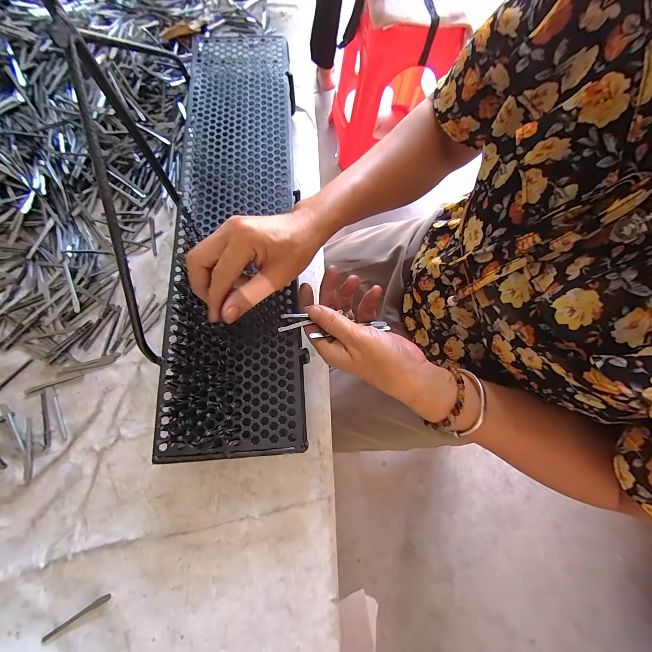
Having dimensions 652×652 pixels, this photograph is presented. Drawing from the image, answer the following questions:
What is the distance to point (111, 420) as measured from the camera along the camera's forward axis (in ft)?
1.084

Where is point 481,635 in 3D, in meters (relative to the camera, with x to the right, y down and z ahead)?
(0.424, 0.843, 0.760)

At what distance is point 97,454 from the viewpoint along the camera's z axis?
12.51 inches

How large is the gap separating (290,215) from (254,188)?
5.21 inches

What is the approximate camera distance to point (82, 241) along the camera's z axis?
396 millimetres

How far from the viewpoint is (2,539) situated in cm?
29.2

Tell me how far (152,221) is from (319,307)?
0.316m

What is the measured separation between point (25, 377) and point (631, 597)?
151.9cm

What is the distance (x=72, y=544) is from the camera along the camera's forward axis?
0.290 meters

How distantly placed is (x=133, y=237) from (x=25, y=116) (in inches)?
9.82

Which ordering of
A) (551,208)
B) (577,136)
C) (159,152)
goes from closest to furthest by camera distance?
(577,136) < (551,208) < (159,152)

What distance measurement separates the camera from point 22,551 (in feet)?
0.946

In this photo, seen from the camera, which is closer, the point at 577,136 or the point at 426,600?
the point at 577,136

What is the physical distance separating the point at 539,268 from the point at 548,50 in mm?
141

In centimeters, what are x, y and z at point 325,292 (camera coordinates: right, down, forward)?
(0.0, -3.4, 28.8)

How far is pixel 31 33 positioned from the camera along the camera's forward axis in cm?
42.8

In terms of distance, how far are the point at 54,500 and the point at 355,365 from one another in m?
0.362

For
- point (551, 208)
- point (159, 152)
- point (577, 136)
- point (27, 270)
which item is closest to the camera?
point (577, 136)

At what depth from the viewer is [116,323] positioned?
1.185 feet

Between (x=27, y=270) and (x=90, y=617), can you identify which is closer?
(x=90, y=617)

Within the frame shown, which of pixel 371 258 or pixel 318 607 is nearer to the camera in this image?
pixel 318 607

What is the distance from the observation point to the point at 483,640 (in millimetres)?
756

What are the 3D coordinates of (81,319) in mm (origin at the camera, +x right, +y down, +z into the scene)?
(-315, -8, 360)
